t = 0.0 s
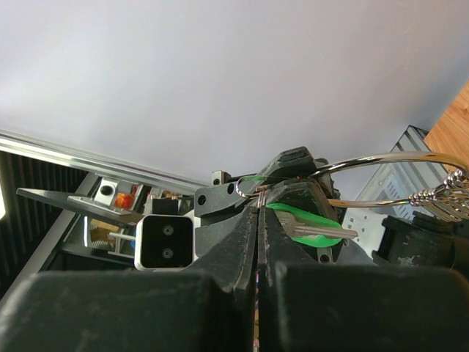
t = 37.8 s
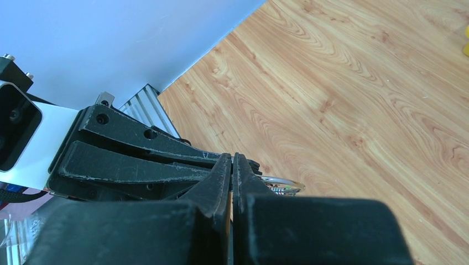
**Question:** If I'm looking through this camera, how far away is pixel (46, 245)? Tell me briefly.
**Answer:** Approximately 3.1 centimetres.

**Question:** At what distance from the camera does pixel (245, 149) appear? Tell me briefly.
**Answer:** The depth is 49.8 centimetres.

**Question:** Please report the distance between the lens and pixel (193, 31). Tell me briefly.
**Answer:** Its depth is about 62.6 centimetres.

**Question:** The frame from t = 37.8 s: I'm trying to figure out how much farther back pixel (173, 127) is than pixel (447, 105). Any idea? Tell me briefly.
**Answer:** Around 19.5 centimetres, I think.

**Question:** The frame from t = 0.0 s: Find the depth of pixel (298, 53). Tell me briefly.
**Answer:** The depth is 55.6 centimetres.

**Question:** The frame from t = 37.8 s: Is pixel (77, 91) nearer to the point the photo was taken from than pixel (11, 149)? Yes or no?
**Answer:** no

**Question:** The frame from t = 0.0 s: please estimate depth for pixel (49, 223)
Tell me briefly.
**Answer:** Estimated at 428.1 centimetres.

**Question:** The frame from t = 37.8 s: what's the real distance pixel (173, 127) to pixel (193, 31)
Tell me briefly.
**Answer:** Roughly 26.2 centimetres.

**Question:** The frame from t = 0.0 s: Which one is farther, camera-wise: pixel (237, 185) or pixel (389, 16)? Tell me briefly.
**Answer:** That would be pixel (389, 16).

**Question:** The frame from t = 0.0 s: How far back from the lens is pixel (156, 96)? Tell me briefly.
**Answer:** 62.9 centimetres, roughly.

